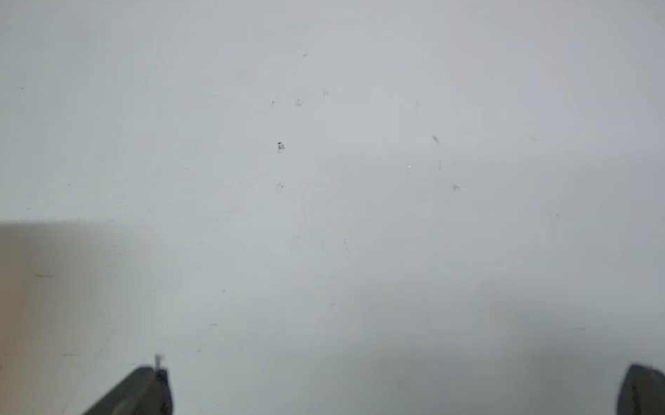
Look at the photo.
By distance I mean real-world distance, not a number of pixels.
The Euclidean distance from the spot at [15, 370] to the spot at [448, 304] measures 179 mm.
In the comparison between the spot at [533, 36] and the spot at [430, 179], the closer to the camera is the spot at [430, 179].
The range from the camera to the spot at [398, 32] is 349 mm.
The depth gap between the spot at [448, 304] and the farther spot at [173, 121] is 94 mm.
